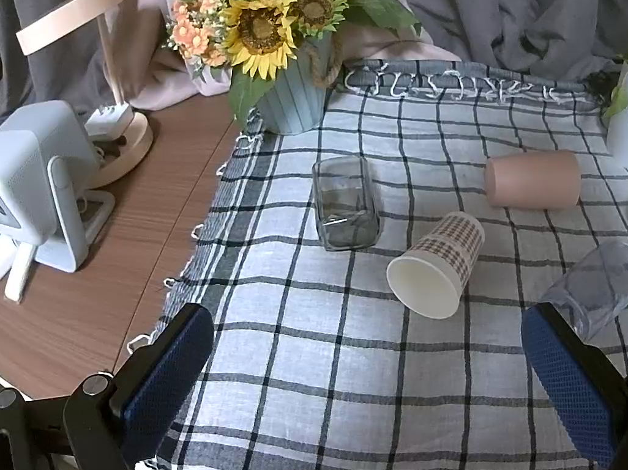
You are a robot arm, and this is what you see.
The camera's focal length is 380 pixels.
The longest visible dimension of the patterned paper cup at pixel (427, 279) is 0.102 meters.
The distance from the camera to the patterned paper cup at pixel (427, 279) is 0.315 meters.
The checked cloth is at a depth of 0.288 meters.
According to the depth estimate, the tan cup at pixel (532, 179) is 0.397 meters from the camera.
